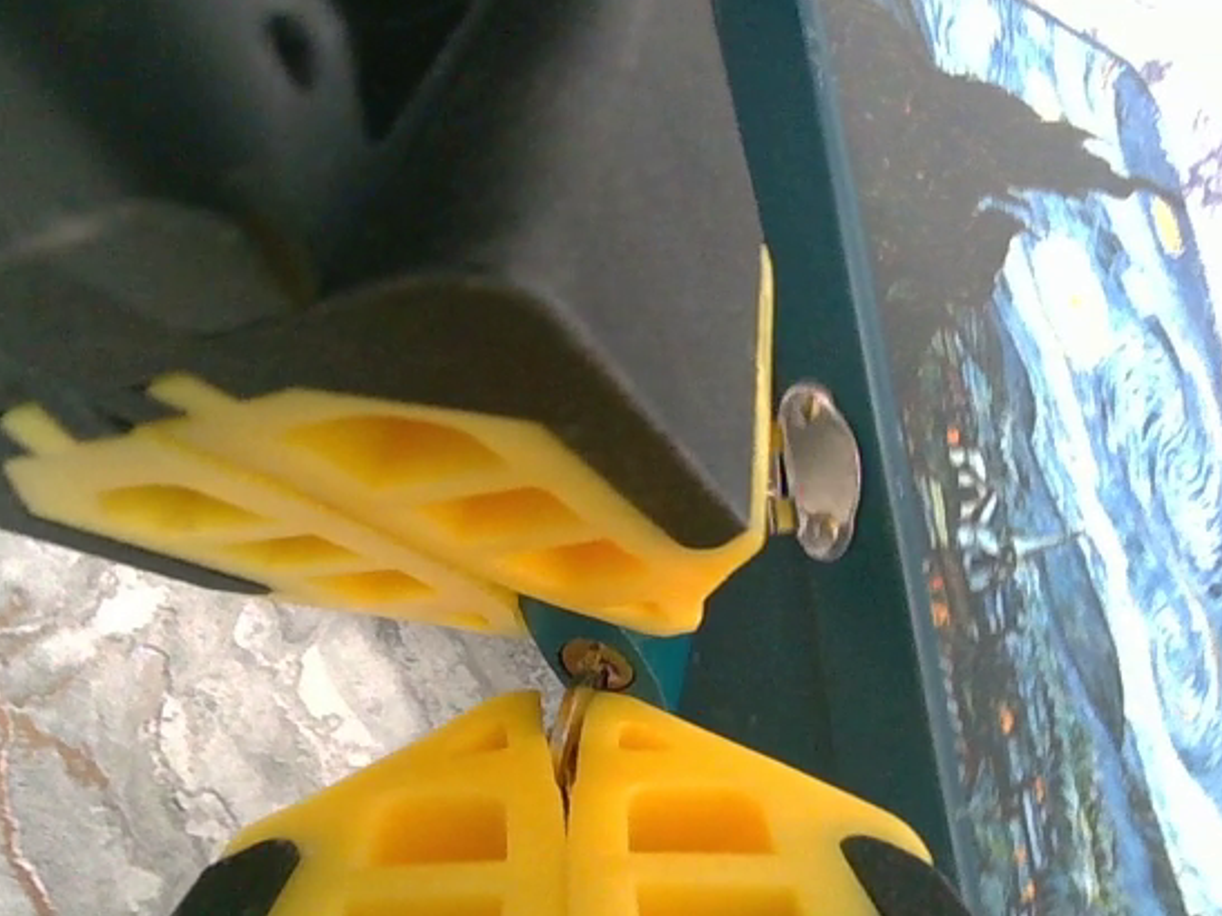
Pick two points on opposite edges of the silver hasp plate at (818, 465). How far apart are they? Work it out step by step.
True span ~ 2.1 cm
Edges: (815, 383), (815, 557)
Span in pixels = 557 - 383 = 174 px
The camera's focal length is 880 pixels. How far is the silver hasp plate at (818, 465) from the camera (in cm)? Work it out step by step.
Distance from the camera = focal length * true span / span in pixels = 880 * 2.1 / 174 = 10.6 cm
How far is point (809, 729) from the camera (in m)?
0.106
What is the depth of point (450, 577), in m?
0.073
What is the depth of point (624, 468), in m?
0.050
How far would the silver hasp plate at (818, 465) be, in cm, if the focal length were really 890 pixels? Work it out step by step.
Distance from the camera = focal length * true span / span in pixels = 890 * 2.1 / 174 = 10.7 cm
